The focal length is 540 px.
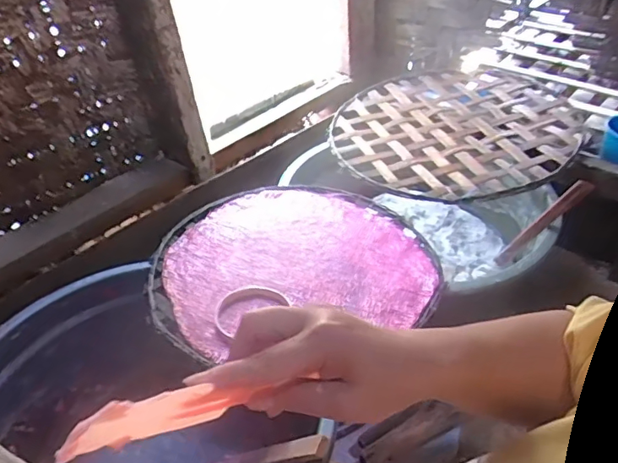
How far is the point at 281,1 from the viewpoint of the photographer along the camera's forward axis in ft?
4.420

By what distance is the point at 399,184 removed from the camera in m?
0.838

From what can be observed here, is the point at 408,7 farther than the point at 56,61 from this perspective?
Yes

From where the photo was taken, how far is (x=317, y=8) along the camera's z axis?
134.7 cm

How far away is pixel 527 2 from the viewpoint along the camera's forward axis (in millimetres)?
950

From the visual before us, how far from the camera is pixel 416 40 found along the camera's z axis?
112.1 cm

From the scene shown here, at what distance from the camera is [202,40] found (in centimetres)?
159.2

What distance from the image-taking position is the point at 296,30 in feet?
4.798

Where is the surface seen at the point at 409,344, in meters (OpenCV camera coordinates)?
(0.060, 0.067, 0.320)

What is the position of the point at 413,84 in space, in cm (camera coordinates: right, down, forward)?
(20.5, -28.9, 105.6)

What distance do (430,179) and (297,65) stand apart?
921mm

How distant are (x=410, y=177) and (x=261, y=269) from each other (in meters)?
0.297

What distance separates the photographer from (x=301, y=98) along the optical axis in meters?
1.120

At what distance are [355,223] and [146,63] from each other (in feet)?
1.493

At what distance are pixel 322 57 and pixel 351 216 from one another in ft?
3.113

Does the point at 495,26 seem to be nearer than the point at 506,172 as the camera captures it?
No

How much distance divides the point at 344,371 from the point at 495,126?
0.729 m

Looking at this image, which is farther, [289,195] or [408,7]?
[408,7]

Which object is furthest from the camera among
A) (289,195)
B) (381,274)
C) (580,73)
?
(580,73)

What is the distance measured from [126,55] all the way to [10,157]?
239mm

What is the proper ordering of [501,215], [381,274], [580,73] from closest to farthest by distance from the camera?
[381,274] < [501,215] < [580,73]

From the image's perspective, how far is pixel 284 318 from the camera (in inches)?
12.28

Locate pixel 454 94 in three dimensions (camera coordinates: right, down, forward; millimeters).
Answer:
(277, -261, 1019)
